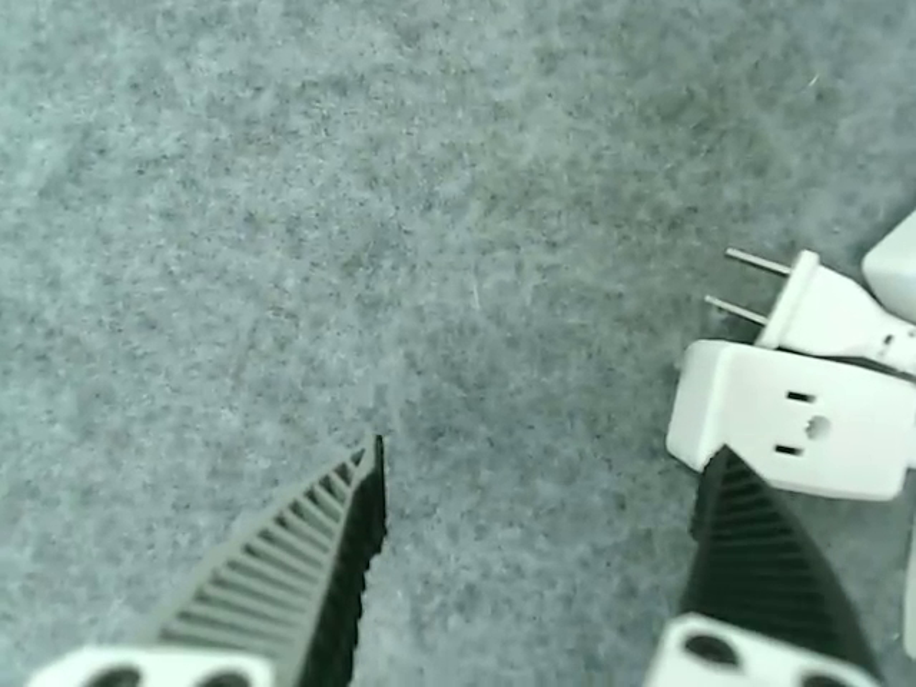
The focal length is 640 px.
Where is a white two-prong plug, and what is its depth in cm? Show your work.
Location: (825, 315)
Endpoints: (807, 354), (823, 266)
Apparent span = √((823 − 807)² + (354 − 266)²) = 89 px
Real span ≈ 2.0 cm
Distance = focal length × real span / apparent span = 640 × 2.0 / 89 = 14.4 cm
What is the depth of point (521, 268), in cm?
15.9
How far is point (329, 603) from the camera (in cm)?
8.6
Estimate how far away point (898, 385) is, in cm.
14.2
